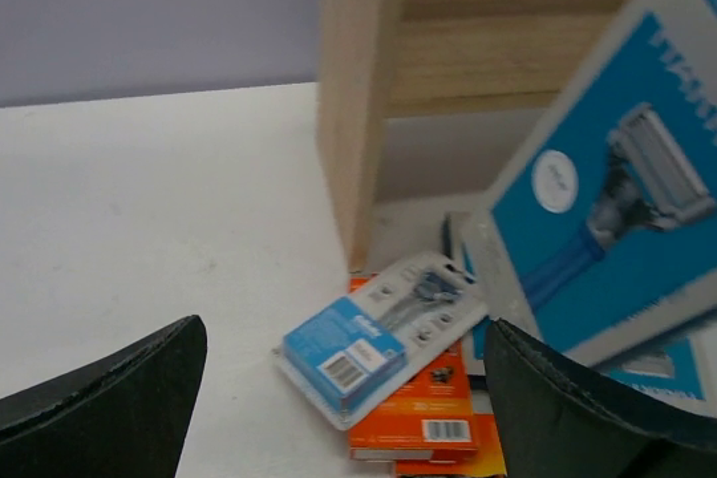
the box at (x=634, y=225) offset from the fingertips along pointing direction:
7.8 cm
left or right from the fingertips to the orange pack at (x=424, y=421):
right
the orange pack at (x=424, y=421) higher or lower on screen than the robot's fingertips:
lower
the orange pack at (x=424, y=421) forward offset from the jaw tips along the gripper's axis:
8.3 cm
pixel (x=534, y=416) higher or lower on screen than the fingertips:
lower
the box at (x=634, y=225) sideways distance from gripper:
right: 12.2 cm
